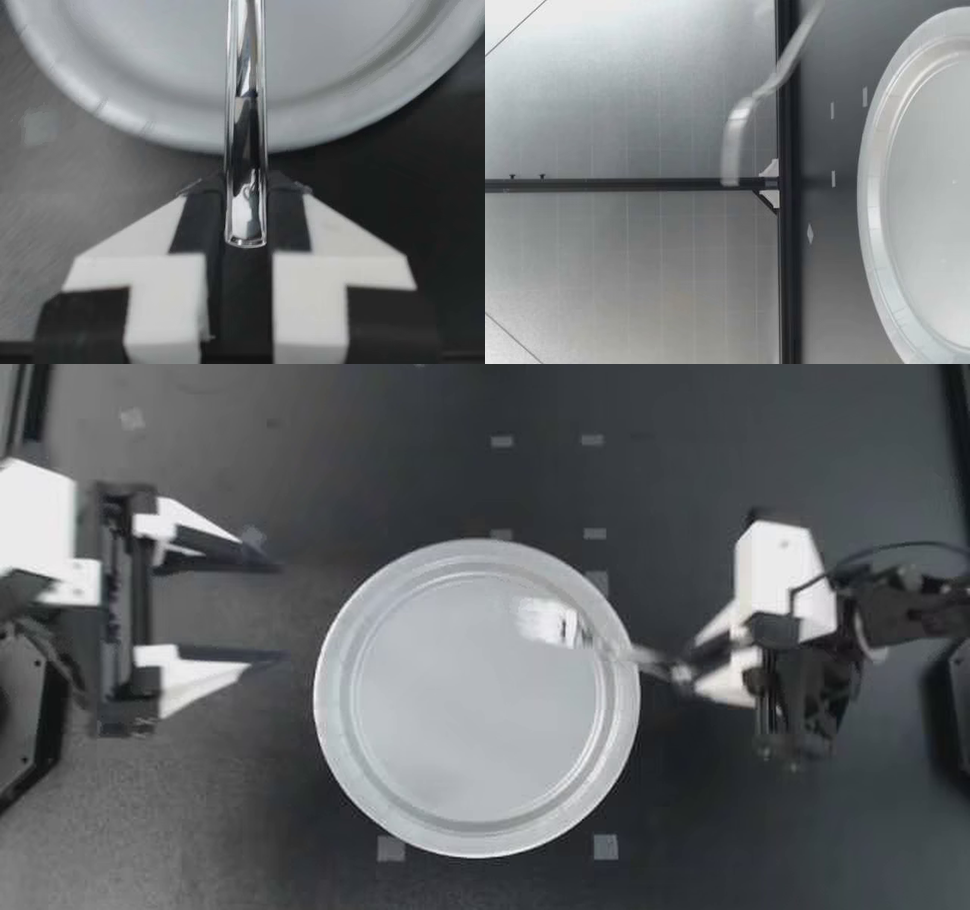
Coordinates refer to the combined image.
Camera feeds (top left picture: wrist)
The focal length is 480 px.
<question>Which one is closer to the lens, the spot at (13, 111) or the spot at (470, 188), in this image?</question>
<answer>spot at (470, 188)</answer>
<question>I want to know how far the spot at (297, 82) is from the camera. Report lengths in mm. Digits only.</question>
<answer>228</answer>
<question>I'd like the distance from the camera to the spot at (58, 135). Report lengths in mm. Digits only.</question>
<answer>248</answer>
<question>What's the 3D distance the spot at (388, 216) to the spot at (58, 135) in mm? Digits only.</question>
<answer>168</answer>
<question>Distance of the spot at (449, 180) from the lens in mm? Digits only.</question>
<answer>220</answer>
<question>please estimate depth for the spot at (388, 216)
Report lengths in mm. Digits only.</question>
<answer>221</answer>
